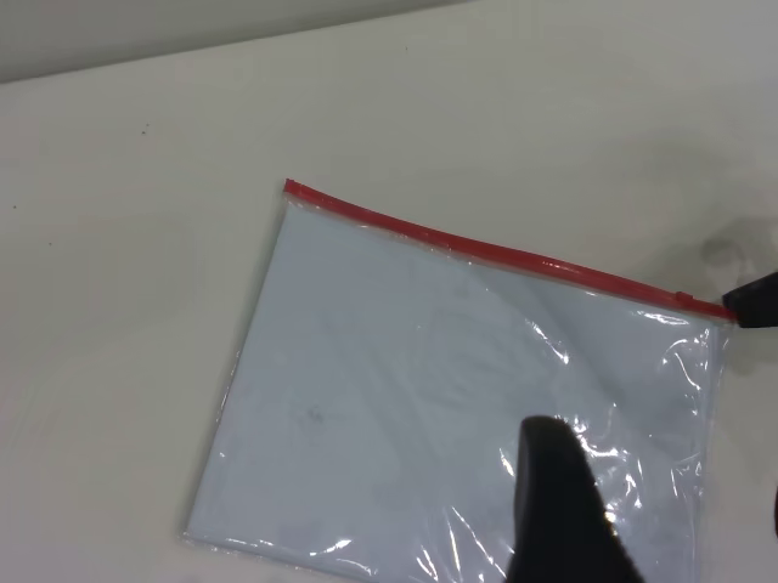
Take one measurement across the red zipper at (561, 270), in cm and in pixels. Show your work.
True size ≈ 32.5 cm
Opposite edges: (285, 191), (732, 320)
Size in pixels = √((732 − 285)² + (320 − 191)²) = 465 px
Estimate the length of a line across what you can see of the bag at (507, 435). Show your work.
True size ≈ 30.2 cm
Opposite edges: (238, 359), (700, 491)
Size in pixels = √((700 − 238)² + (491 − 359)²) = 480 px
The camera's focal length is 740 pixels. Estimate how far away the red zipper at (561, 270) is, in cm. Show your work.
Depth = focal length × true size ÷ size in pixels = 740 × 32.5 ÷ 465 = 51.7 cm
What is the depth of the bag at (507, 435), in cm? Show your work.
Depth = focal length × true size ÷ size in pixels = 740 × 30.2 ÷ 480 = 46.6 cm
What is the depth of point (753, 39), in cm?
63.4
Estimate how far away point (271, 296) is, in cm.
46.5
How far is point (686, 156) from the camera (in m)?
0.581
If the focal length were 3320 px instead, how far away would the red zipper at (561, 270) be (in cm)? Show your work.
Depth = focal length × true size ÷ size in pixels = 3320 × 32.5 ÷ 465 = 232.0 cm
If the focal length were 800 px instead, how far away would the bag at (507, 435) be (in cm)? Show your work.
Depth = focal length × true size ÷ size in pixels = 800 × 30.2 ÷ 480 = 50.3 cm
